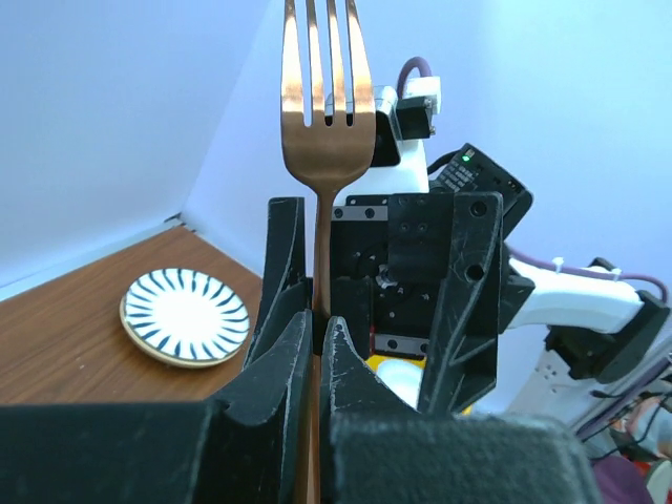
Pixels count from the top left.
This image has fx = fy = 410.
Depth estimate for pixel x=542, y=290, please.
1) 26.3 cm
2) 12.6 cm
3) 38.1 cm
4) 18.2 cm
3) 38.1 cm
Depth estimate for pixel x=338, y=226, please.
1) 12.6 cm
2) 6.4 cm
3) 49.2 cm
4) 24.9 cm
4) 24.9 cm
Depth estimate for pixel x=25, y=261, please.
1) 100.4 cm
2) 59.0 cm
3) 170.8 cm
2) 59.0 cm
Depth estimate for pixel x=93, y=355, please.
1) 55.5 cm
2) 111.3 cm
3) 223.1 cm
4) 447.0 cm
1) 55.5 cm
